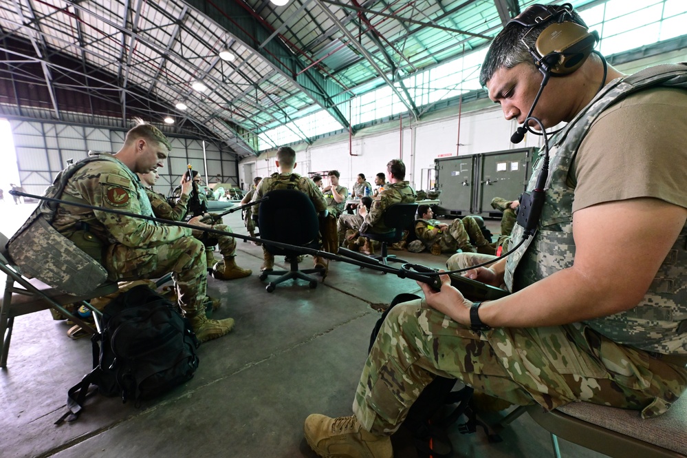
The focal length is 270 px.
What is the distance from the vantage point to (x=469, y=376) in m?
0.71

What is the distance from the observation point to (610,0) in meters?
5.68

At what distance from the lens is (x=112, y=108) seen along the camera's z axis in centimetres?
1669

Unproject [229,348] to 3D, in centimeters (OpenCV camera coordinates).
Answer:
(-74, 77, 171)

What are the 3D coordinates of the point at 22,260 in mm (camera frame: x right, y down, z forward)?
(-1625, 160, 1348)

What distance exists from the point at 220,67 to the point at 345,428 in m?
14.3

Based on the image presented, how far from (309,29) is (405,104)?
400cm

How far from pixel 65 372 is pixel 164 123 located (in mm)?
21324

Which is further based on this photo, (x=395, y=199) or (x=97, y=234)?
(x=395, y=199)

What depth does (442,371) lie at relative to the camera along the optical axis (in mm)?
748

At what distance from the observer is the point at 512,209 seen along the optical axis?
348 cm

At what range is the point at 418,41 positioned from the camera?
796 cm

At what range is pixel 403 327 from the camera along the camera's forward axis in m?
0.80

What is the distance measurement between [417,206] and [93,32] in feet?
54.8

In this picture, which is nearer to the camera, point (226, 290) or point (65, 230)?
point (65, 230)

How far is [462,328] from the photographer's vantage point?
73 centimetres

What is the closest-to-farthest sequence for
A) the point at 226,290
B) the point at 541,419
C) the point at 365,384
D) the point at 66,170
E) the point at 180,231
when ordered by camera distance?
the point at 541,419
the point at 365,384
the point at 66,170
the point at 180,231
the point at 226,290

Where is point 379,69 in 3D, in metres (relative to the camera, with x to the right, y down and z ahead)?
(1.11, -4.93, 8.23)

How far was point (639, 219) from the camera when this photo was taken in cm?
48

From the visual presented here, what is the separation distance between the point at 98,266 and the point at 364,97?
1192cm

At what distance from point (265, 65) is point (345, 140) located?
15.0 ft

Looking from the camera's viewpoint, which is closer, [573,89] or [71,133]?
[573,89]

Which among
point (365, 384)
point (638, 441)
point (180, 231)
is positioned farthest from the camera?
point (180, 231)
